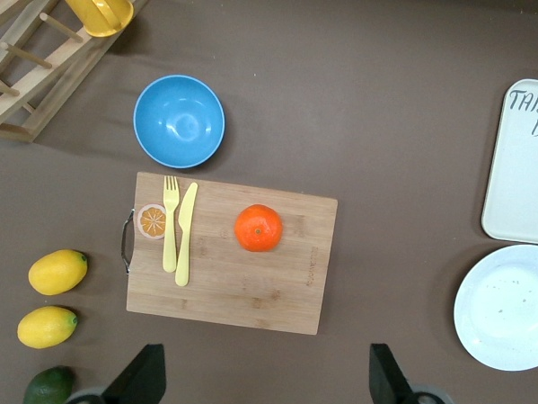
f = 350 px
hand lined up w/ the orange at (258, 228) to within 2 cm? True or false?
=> False
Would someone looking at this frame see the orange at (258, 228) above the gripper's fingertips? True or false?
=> True
